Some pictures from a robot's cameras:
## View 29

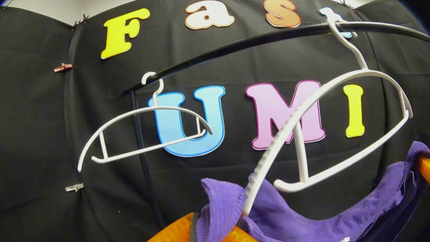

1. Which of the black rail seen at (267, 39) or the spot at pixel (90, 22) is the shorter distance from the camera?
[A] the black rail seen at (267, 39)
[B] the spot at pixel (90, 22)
A
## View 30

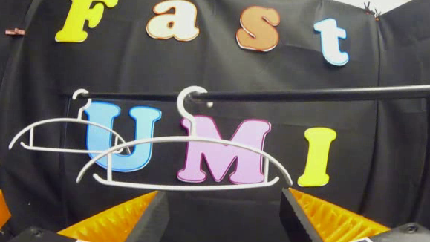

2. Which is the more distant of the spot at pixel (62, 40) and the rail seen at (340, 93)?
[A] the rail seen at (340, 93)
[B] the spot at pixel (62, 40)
B
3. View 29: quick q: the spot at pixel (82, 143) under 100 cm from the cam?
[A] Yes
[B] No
A
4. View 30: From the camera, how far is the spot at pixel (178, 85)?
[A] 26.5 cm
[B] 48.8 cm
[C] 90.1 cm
C
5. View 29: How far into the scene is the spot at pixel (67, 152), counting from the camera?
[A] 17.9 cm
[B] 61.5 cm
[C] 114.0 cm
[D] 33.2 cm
B
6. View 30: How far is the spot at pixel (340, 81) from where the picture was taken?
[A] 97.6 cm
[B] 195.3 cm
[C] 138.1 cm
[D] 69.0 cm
A
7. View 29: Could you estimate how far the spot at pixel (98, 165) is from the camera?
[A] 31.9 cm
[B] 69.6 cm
B
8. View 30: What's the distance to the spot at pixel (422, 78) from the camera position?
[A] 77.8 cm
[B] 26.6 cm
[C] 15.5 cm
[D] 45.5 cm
A
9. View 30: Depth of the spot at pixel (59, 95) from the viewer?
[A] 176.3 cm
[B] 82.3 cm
B
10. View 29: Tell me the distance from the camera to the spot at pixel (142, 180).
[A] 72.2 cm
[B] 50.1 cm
A
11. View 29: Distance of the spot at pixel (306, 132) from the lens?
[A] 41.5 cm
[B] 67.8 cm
B
